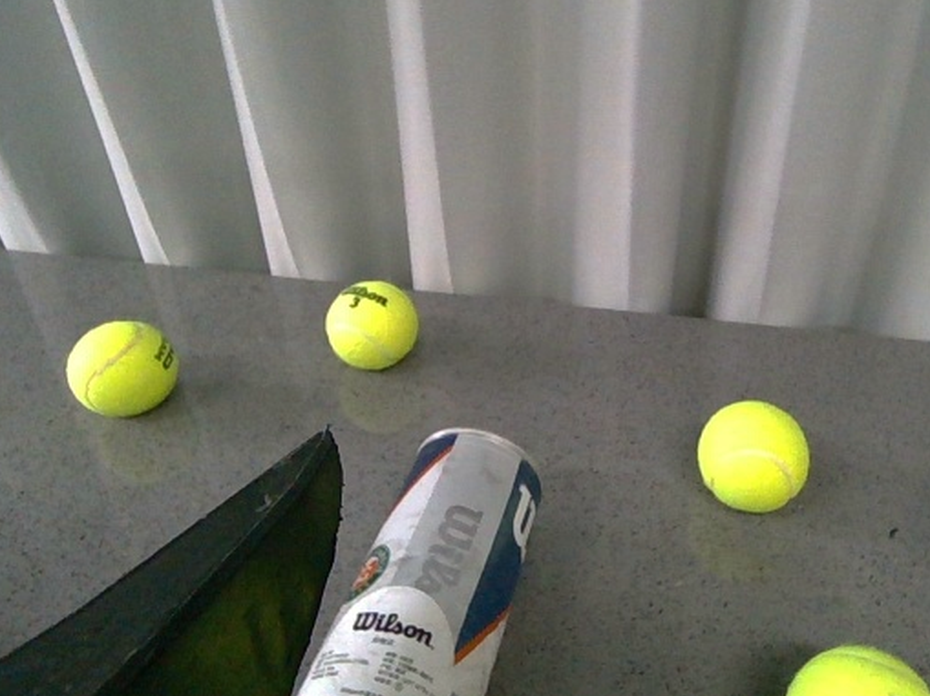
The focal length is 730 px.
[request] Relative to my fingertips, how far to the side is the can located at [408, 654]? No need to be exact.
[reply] Something like 3 inches left.
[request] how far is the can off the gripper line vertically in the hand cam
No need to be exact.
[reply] Offset is 8 inches down.
